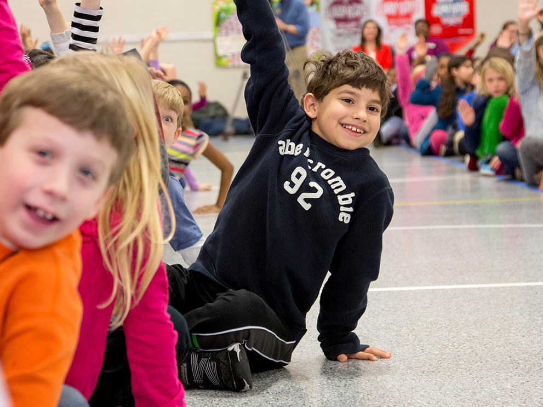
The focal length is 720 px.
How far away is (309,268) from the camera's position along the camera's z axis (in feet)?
5.16

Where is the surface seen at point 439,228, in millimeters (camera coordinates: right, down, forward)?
(703, 105, 3093)

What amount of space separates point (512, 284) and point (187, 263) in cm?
98

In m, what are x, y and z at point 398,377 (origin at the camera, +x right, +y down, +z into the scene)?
(0.26, 0.36, 1.52)

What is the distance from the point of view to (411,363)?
159 centimetres

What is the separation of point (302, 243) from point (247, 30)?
0.50 meters

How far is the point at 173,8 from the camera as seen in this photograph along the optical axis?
8.14 metres

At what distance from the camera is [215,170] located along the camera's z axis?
17.7ft

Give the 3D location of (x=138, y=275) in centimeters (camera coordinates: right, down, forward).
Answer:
(-19, 10, 101)

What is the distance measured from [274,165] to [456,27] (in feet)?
24.0

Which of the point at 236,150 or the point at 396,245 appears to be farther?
the point at 236,150

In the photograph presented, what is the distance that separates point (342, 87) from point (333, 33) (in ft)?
22.8

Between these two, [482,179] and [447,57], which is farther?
[447,57]

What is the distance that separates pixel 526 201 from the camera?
371 cm

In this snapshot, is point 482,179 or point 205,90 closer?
point 482,179

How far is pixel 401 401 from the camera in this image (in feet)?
4.55

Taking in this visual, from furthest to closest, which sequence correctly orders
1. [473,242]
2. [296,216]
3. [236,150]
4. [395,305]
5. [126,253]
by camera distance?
[236,150], [473,242], [395,305], [296,216], [126,253]

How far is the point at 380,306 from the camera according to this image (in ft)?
6.67

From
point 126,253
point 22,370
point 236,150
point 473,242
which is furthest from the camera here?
point 236,150

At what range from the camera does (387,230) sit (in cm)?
312

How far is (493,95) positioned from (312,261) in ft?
12.0

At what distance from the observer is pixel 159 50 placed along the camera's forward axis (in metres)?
8.21

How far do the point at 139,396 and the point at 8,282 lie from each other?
36 centimetres
